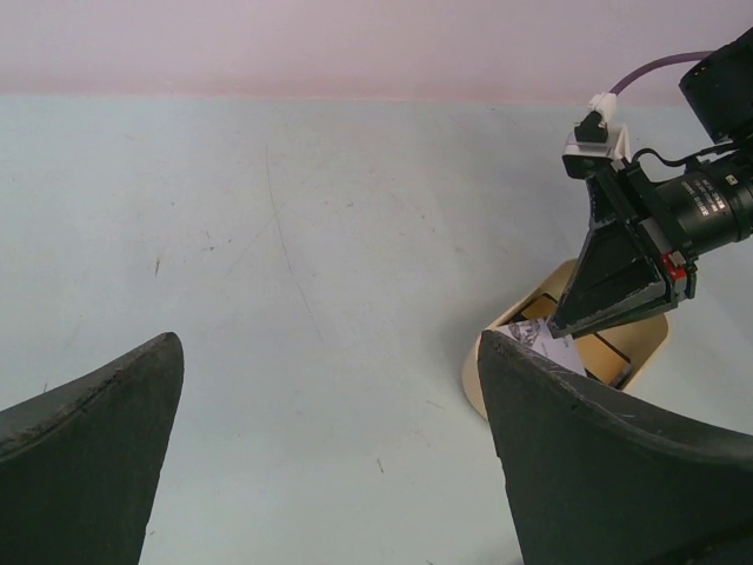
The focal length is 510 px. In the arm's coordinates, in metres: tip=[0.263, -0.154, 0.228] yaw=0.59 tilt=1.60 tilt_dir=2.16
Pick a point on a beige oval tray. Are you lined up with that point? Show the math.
Beige oval tray: pixel (639, 338)
Where the gripper would land if lowered vertically: (283, 543)
Offset right in the image ≈ 0.291 m
Offset up in the image ≈ 0.159 m
Image right, in the arm's axes = (cos(yaw), sin(yaw)) = (cos(0.59), sin(0.59)) = (0.831, 0.556)
Image up, in the arm's axes = (-sin(yaw), cos(yaw)) = (-0.556, 0.831)
Move = offset right × image right + offset up × image up = 0.291 × (0.831, 0.556) + 0.159 × (-0.556, 0.831) = (0.153, 0.294) m
Goal = tip + move = (0.263, -0.154) + (0.153, 0.294) = (0.416, 0.140) m
Length of the move = √(0.153² + 0.294²) = 0.331 m
Lined up (within 0.02 m)? 0.331 ≥ 0.02, so no
